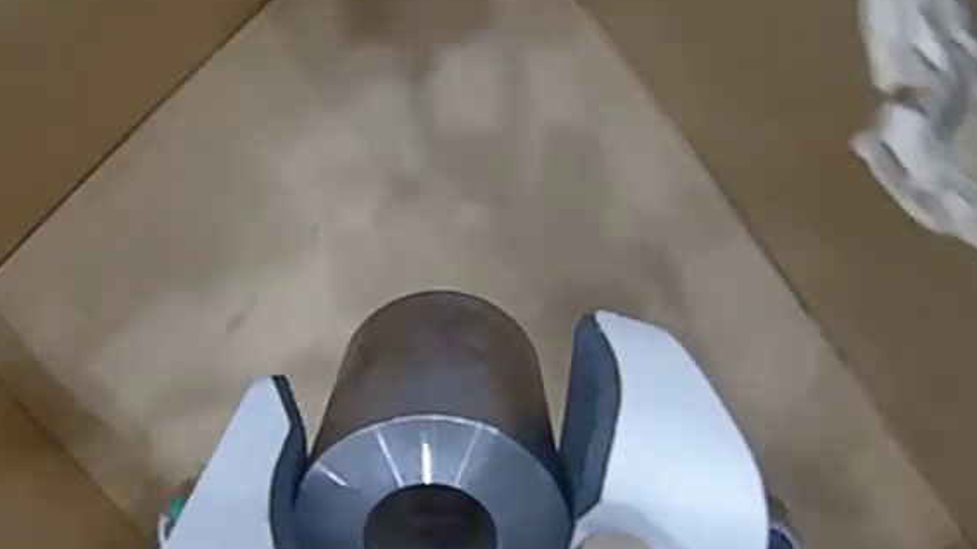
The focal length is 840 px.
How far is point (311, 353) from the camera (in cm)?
27.0
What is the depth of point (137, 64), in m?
0.220
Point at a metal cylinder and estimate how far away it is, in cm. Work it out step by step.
Location: (430, 501)
Edges: (306, 471), (561, 471)
Span in the image = 561 - 306 = 255 px
Real span ≈ 3.2 cm
Depth = focal length × real span / span in the image = 840 × 3.2 / 255 = 10.5 cm
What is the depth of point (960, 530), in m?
0.268
